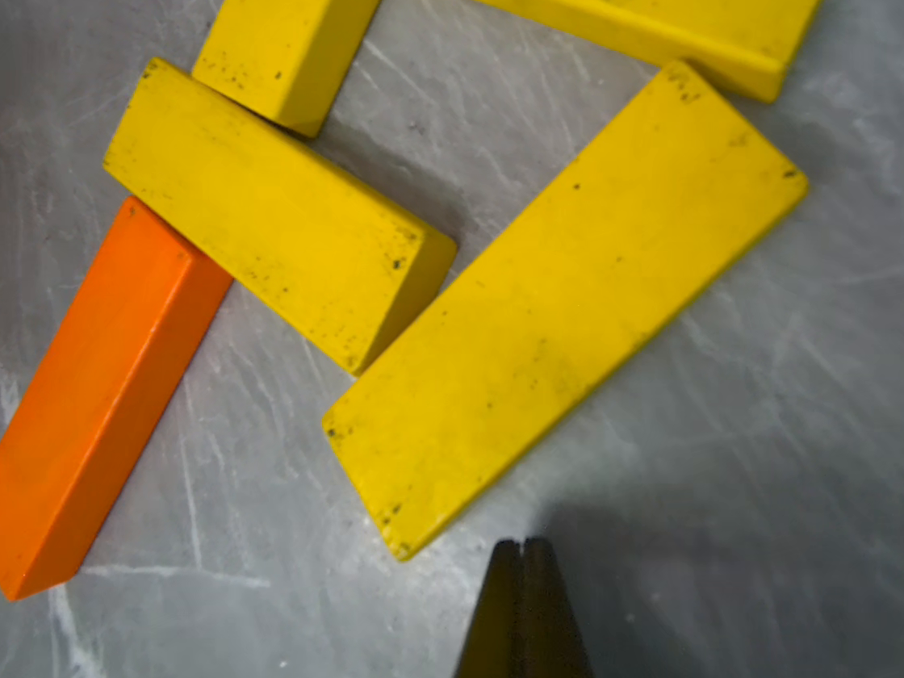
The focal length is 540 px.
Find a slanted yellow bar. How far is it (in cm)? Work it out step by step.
Pixel: (561, 305)
Opposite edges: (364, 503), (746, 120)
Size in pixels = √((746 - 364)² + (503 - 120)²) = 541 px
Real size ≈ 9.0 cm
Distance from the camera = focal length · real size / size in pixels = 540 · 9.0 / 541 = 9.0 cm
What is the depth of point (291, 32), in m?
0.120
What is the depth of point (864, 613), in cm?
8.4
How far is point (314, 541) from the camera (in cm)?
11.8
